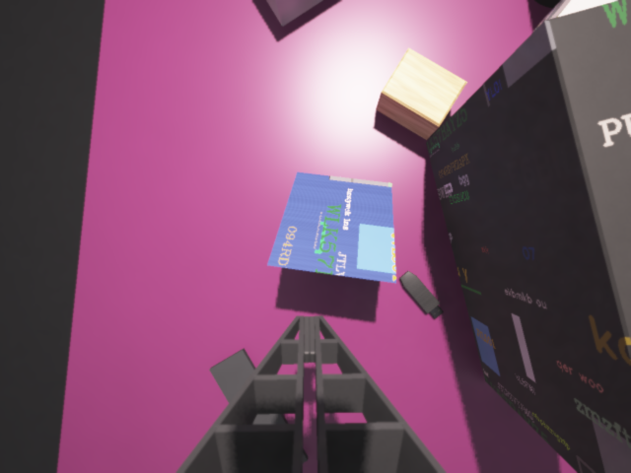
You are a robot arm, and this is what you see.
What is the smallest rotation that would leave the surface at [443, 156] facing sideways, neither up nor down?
0°
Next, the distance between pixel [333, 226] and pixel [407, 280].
7 centimetres
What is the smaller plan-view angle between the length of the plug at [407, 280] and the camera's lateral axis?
50°
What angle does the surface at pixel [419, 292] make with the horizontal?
0°
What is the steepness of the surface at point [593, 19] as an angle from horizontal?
0°
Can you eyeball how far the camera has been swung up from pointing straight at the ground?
4°
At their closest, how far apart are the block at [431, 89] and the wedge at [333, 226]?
4 centimetres
